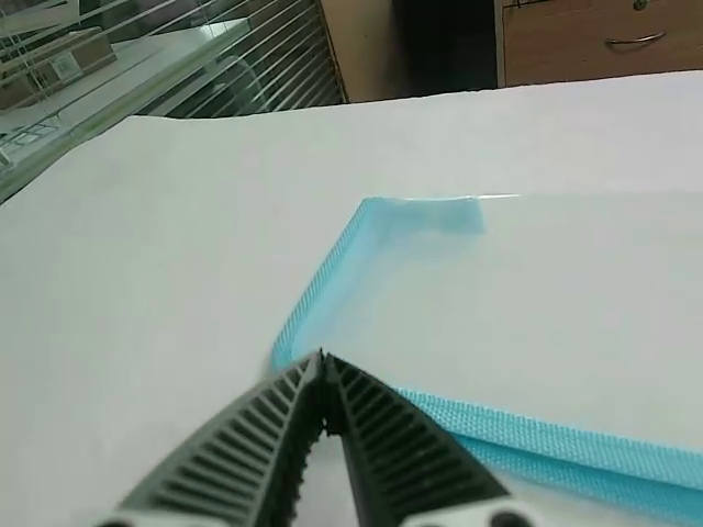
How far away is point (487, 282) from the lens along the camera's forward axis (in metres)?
0.233

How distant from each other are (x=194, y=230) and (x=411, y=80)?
1294 mm

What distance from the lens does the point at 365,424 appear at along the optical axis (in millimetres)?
106

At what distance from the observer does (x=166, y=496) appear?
0.084m

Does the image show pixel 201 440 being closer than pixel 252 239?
Yes

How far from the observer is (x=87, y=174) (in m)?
0.485

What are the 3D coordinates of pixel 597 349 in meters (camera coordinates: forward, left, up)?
(0.189, -0.093, -0.032)

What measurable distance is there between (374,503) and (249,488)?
0.022 metres

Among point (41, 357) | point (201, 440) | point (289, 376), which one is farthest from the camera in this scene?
point (41, 357)

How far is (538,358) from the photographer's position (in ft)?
0.632

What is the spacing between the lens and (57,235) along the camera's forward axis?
394mm

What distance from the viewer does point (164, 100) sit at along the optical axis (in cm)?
74.7

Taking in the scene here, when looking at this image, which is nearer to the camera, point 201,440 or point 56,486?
point 201,440

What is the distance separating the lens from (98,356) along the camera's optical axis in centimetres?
26.3

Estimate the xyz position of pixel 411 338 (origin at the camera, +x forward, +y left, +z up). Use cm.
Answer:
(21.7, -2.6, -3.2)

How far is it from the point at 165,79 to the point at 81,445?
66.5cm

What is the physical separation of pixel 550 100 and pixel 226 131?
11.60 inches

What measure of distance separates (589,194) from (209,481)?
24.8 centimetres

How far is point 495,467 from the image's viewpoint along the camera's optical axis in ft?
0.538

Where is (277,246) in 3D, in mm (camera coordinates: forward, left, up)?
(304, 46, 12)

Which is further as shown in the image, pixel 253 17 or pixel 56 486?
pixel 253 17

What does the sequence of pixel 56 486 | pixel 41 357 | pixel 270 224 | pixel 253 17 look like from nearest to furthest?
pixel 56 486, pixel 41 357, pixel 270 224, pixel 253 17

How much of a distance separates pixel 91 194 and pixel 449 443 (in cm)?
43.6
